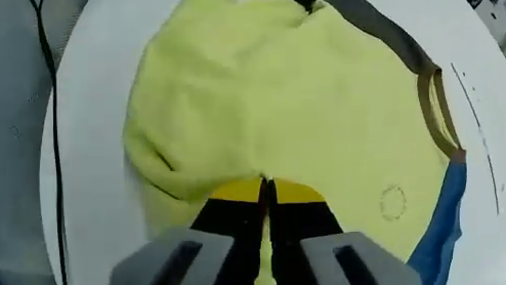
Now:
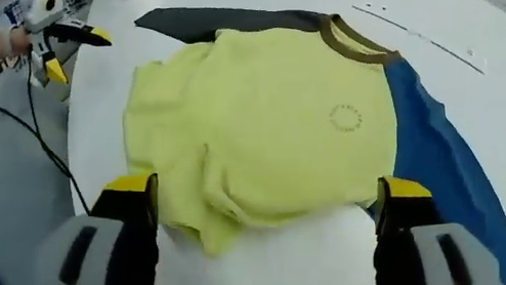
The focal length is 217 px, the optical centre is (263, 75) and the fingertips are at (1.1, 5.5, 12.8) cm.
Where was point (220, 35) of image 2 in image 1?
[321, 9]
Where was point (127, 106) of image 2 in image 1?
[161, 30]
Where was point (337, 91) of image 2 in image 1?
[403, 168]
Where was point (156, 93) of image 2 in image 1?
[206, 38]
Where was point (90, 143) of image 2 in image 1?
[95, 52]
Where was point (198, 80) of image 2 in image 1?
[268, 55]
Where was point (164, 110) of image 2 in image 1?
[207, 69]
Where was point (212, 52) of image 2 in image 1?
[303, 27]
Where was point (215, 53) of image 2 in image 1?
[306, 31]
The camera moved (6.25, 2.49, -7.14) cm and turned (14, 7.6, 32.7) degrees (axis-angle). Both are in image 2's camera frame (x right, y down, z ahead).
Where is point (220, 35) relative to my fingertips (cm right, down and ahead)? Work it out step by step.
Match in image 1: (321, 9)
Lens distortion: small
Without the rotation = (321, 9) rotated by (-14, -7.6, -32.7) degrees = (263, 51)
Disparity in x = 263 − 220 = 43 px
Pixels from centre = 263 − 263 = 0 px
Depth = (focal length × move right − pixels from centre × move ahead) ÷ disparity = (217 × 6.25 − 0 × (-7.14)) ÷ 43 = (1356.25 − 0) ÷ 43 = 1356.25 ÷ 43 = 31.5 cm
Right of the camera ≈ -6.3 cm
Down from the camera ≈ -6.0 cm
From the fingertips = (right, down, depth) − fingertips = (-6.3, -6.0, 31.5) − (1.1, 5.5, 12.8) = (-7.4, -11.5, 18.7) cm
Between the fingers? no
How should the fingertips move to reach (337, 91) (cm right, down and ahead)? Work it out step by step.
Match in image 1: (403, 168)
Lens distortion: too large to triangulate
Depth by eye ≈ 22.9 cm
Right of the camera ≈ 8.2 cm
Down from the camera ≈ 1.8 cm
From the fingertips = (right, down, depth) − fingertips = (8.2, 1.8, 22.9) − (1.1, 5.5, 12.8) = (7.1, -3.7, 10.1) cm
Between the fingers? no
